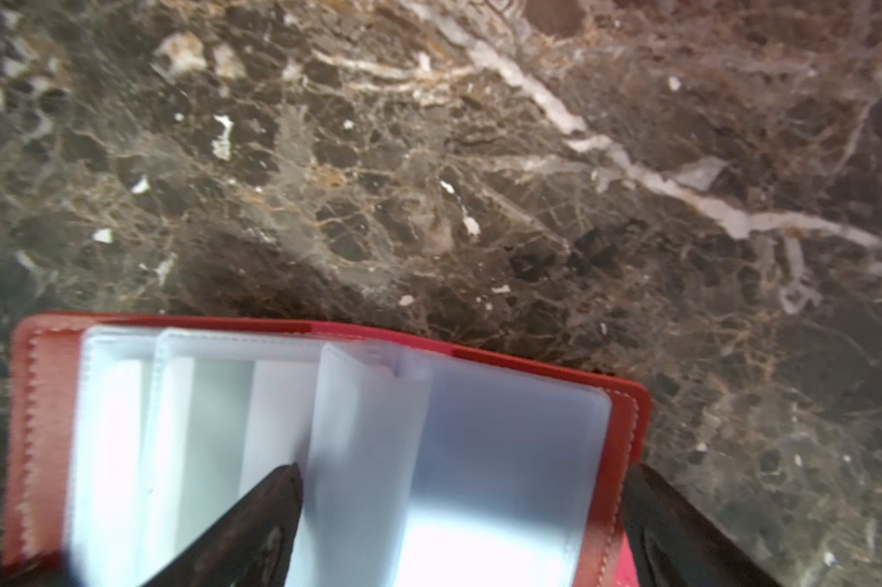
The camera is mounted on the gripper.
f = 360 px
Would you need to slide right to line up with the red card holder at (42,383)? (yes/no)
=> No
